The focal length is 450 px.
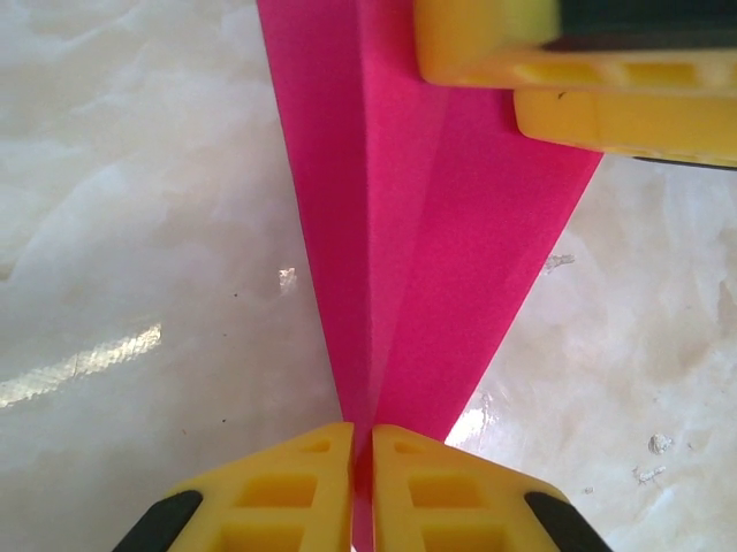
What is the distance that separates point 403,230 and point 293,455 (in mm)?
64

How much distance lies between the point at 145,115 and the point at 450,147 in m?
0.08

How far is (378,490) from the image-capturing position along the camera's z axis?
6.7 cm

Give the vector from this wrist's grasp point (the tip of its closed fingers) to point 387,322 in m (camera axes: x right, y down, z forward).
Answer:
(0.006, -0.023, 0.021)

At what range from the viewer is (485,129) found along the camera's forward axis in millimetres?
126

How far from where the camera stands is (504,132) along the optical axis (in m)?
0.13

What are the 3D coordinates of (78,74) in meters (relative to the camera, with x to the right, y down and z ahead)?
(-0.063, -0.046, 0.100)

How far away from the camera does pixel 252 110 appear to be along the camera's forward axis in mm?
111

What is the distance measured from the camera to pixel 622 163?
0.477ft

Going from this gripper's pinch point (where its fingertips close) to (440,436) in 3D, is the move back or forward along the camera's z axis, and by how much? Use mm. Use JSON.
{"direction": "forward", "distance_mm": 28}

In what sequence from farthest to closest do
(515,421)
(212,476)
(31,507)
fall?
(515,421), (31,507), (212,476)

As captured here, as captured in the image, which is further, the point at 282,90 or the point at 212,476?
the point at 282,90

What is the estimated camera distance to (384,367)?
114 mm

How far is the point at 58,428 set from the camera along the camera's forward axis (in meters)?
0.10

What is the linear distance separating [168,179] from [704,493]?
0.19 metres

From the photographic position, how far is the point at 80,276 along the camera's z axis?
9.9 centimetres

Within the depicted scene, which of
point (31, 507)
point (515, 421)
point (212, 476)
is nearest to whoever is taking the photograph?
point (212, 476)

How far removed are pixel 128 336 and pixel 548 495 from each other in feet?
0.29

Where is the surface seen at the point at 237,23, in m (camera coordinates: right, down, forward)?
(-0.030, -0.063, 0.111)

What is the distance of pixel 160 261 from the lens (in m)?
0.10

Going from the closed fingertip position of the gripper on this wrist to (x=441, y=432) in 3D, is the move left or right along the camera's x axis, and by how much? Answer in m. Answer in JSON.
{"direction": "right", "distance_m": 0.021}

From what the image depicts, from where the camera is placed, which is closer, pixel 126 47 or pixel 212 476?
pixel 212 476

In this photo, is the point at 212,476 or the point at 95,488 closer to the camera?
the point at 212,476

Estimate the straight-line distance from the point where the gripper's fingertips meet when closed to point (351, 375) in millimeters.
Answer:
20

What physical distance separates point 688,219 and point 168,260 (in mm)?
164

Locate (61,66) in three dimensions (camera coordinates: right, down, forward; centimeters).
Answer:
(-6.6, -4.7, 9.9)
